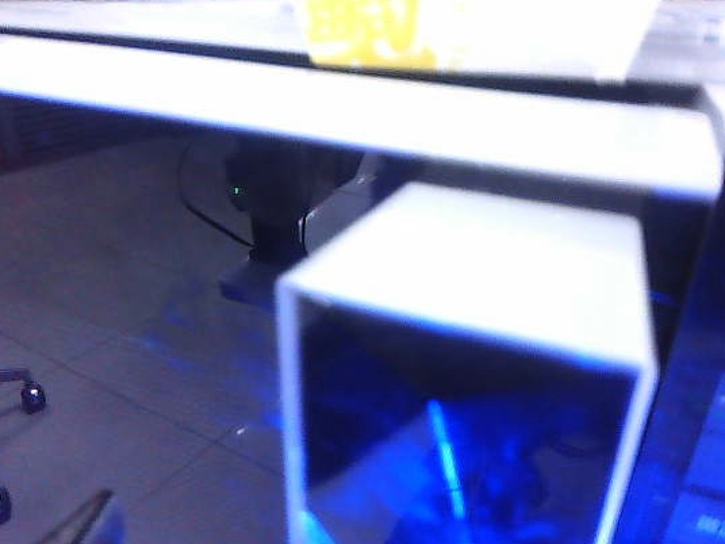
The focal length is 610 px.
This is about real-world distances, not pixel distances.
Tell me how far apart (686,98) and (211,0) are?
0.551 ft

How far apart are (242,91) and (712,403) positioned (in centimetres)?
10.6

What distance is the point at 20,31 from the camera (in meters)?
0.16

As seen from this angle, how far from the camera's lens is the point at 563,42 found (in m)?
0.10

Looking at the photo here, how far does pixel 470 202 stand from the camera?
0.09 m

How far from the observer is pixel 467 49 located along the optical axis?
11.0cm

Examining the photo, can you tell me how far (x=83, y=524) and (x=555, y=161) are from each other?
0.08 metres

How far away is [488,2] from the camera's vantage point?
0.338 feet

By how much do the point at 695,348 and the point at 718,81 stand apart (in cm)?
5.1

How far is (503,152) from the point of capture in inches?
3.43

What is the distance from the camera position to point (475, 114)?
10.2 cm

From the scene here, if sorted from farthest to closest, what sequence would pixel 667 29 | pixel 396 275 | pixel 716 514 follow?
pixel 667 29 → pixel 716 514 → pixel 396 275

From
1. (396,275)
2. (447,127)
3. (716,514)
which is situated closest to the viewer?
(396,275)

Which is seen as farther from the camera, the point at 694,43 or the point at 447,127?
the point at 694,43

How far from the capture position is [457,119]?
3.89 inches

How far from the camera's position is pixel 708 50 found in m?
0.15

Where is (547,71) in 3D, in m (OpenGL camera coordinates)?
(0.033, 0.036, -0.109)

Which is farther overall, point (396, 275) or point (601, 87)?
point (601, 87)

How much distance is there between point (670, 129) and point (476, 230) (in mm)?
44

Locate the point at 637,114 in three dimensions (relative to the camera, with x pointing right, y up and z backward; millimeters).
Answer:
(47, 27, -103)

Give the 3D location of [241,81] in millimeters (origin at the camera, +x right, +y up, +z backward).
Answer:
(-23, 36, -116)

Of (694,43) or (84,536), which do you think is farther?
(694,43)
